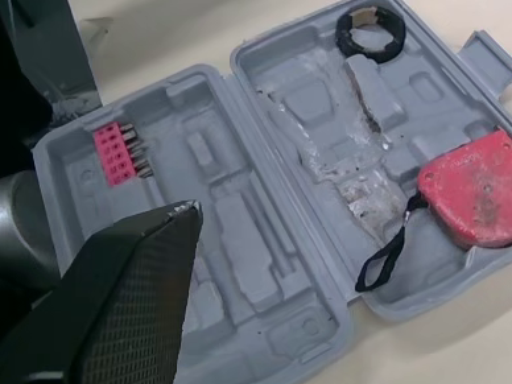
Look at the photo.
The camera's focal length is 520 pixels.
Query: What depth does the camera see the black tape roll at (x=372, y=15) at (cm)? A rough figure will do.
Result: 35 centimeters.
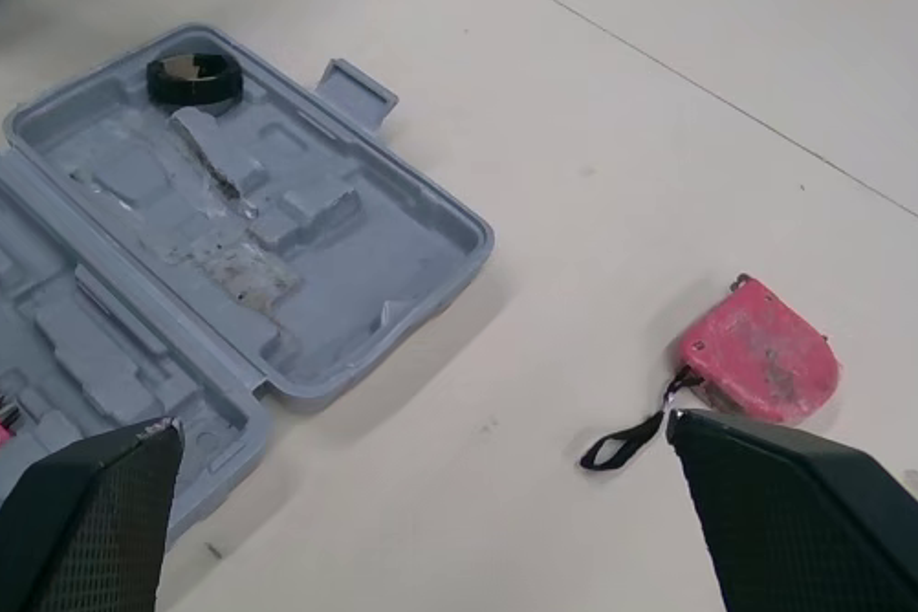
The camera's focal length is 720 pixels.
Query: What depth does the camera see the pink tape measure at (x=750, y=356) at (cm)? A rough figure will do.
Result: 29 centimeters.
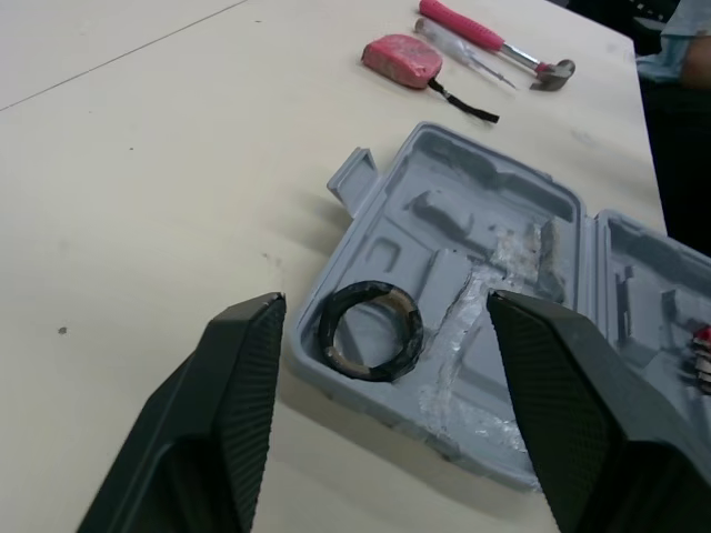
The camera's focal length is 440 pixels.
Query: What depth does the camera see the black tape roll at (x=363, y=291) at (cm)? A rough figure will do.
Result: 19 centimeters.
